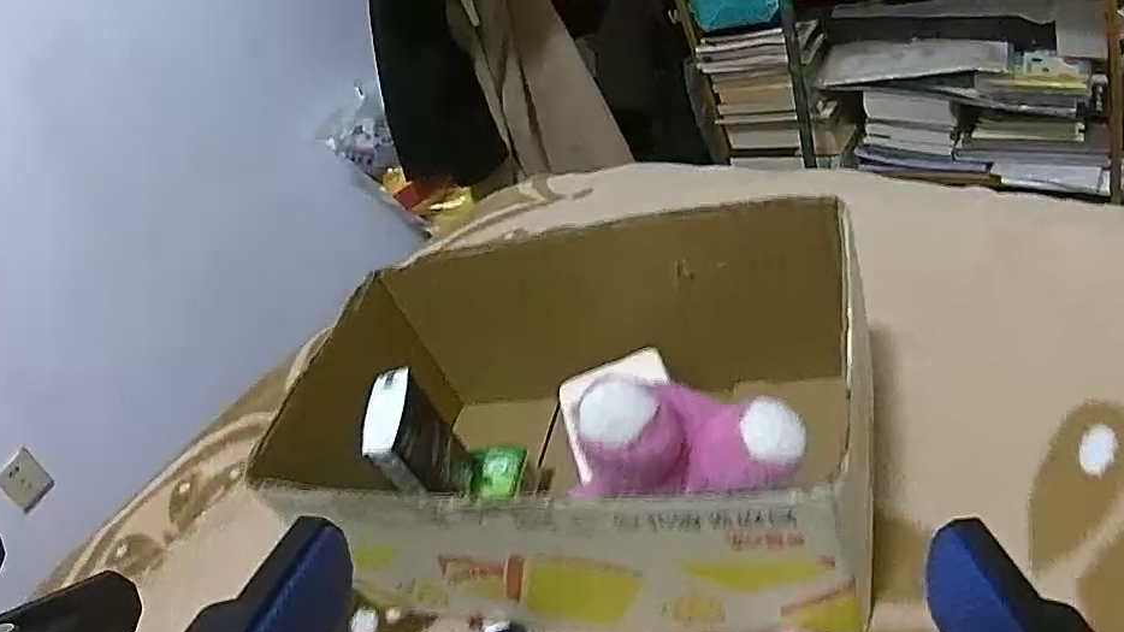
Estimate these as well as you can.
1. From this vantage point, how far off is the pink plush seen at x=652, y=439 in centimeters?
20.3 cm, roughly.
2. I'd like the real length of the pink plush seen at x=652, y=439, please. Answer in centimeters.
Approximately 6.2 cm.
